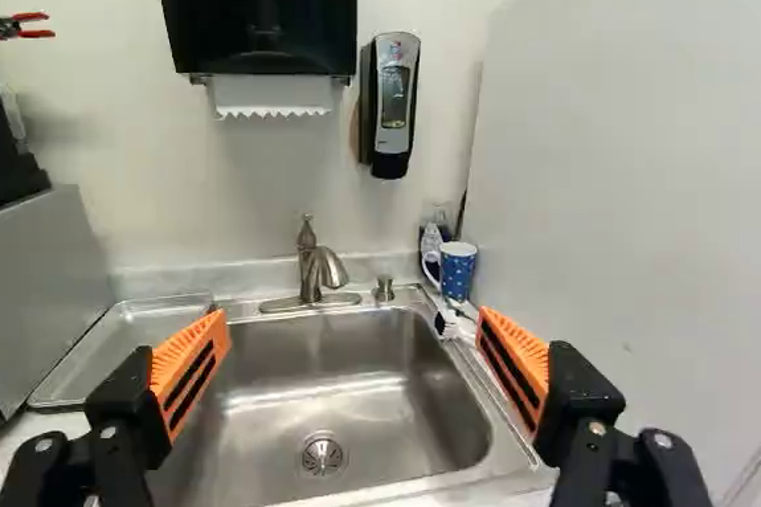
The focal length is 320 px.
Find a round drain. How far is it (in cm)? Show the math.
Pixel: (320, 453)
Edge pixels: (302, 455), (343, 455)
Span in pixels = 343 - 302 = 41 px
Physical span: about 8.8 cm
Distance from the camera = focal length * physical span / span in pixels = 320 * 8.8 / 41 = 68.7 cm
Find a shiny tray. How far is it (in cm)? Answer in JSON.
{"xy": [133, 323], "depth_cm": 75.0}
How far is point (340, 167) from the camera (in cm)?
80.6
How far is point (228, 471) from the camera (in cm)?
63.2
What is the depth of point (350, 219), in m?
0.86
